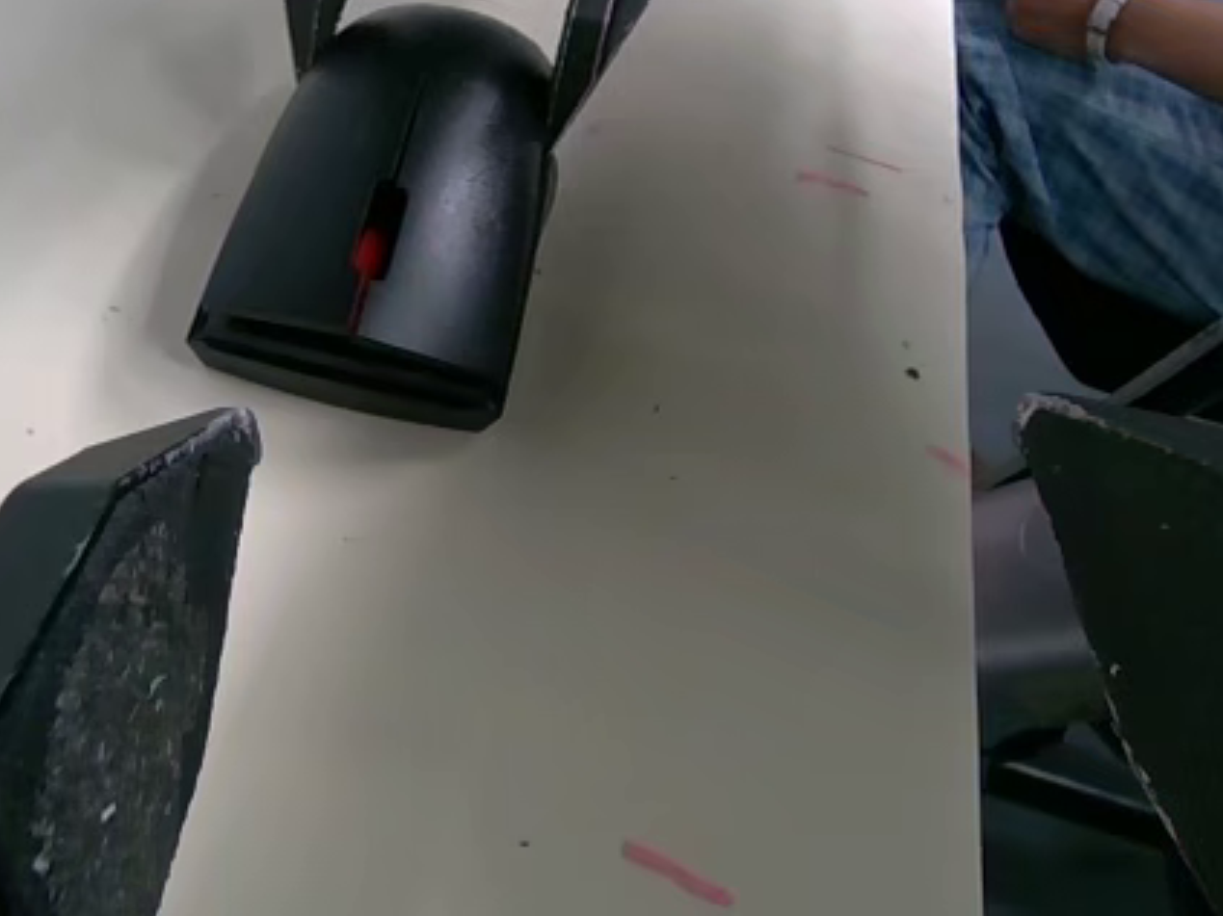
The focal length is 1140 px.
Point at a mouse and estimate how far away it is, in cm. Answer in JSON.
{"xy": [368, 284], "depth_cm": 19.5}
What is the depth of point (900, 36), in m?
0.385
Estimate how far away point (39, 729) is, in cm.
6.1
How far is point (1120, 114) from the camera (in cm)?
90.9
